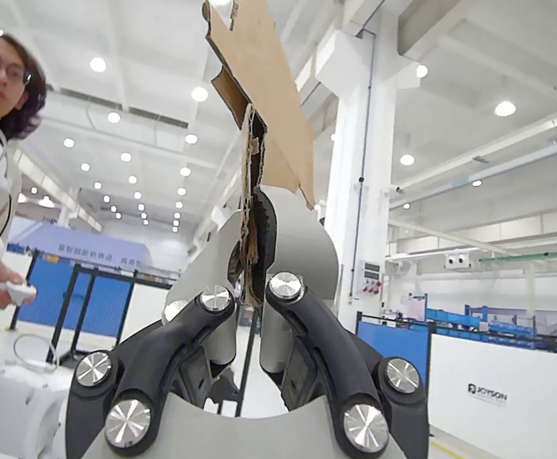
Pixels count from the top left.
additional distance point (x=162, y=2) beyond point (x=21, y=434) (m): 3.05
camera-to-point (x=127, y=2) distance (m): 3.43
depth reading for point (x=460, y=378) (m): 3.23
